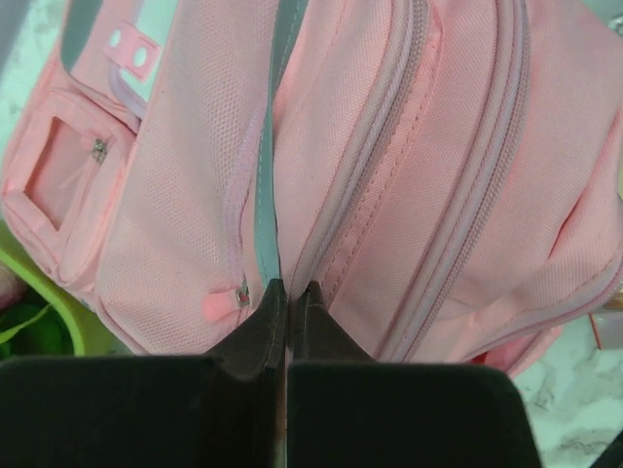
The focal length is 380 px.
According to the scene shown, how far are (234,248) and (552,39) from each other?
0.148 metres

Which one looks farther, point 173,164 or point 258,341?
point 173,164

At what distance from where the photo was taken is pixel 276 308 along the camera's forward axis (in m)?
0.108

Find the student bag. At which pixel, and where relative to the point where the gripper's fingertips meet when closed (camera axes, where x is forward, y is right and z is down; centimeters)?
(458, 146), offset (-1.8, 5.6, -5.1)

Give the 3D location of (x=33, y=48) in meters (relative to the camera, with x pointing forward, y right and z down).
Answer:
(0.401, -0.298, -0.202)

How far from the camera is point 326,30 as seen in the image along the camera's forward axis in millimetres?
125

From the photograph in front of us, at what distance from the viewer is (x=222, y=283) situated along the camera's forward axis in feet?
0.488

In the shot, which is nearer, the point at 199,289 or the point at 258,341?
the point at 258,341

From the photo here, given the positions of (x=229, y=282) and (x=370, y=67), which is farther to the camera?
(x=229, y=282)

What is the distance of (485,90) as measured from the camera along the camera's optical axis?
12.9cm

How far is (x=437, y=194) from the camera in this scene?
134mm

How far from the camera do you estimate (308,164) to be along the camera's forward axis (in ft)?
0.413

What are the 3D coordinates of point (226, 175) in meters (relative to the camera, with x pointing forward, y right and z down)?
(0.137, -0.031, -0.022)

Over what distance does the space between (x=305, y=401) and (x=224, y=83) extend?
0.125m

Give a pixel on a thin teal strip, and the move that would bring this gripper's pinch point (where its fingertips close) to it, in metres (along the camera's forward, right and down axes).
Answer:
(265, 209), offset (-0.016, -0.011, -0.029)

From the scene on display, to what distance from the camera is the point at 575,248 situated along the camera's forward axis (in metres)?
0.157

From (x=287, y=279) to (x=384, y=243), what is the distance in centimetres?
3.7

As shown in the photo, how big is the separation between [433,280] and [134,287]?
0.116 m

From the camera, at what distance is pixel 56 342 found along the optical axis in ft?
1.293
